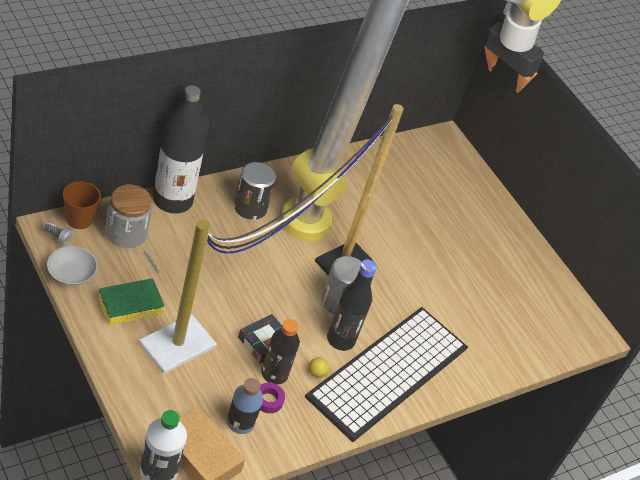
From the viewpoint of this photo, the keyboard at x=385, y=374 is 2.37 metres away.
As far as I can tell, the jar at x=128, y=216 is 2.38 metres from the camera.
The depth of the box at x=208, y=450 is 2.13 metres.
